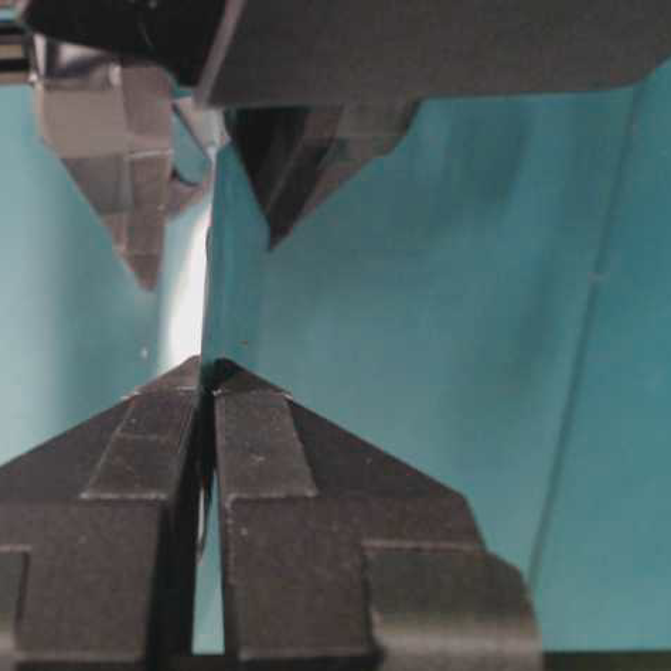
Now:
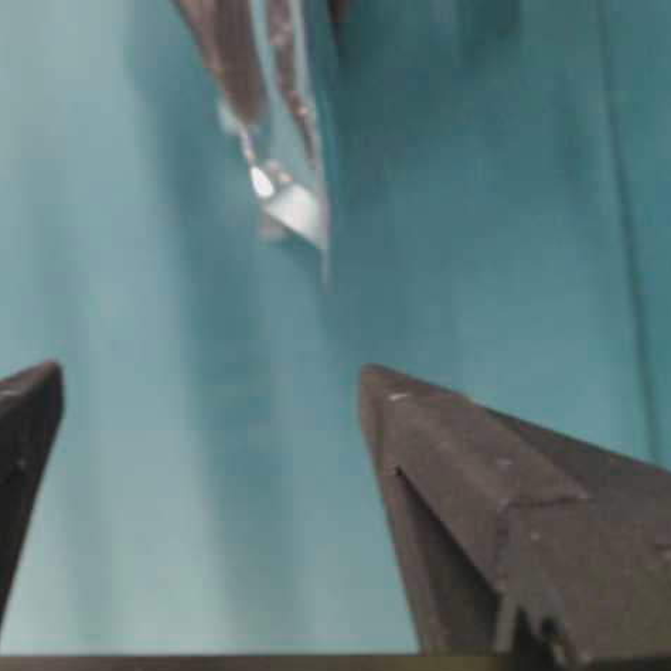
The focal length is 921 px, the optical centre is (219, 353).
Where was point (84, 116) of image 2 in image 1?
out of view
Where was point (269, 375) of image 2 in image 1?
hidden
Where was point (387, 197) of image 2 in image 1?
[308, 330]
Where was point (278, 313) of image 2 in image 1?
hidden
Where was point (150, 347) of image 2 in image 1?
[3, 435]
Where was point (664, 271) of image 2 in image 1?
[576, 461]
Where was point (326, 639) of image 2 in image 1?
out of view
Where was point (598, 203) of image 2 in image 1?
[533, 382]
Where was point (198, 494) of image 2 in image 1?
hidden
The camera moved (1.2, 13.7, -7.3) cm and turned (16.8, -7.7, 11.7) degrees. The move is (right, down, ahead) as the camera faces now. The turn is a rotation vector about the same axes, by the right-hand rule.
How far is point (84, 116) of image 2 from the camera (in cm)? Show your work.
Match in image 1: out of view, so can't triangulate
Depth by eye ≈ 37.5 cm
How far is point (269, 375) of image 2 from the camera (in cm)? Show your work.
Match in image 1: hidden, so can't triangulate
Depth by eye ≈ 38.4 cm
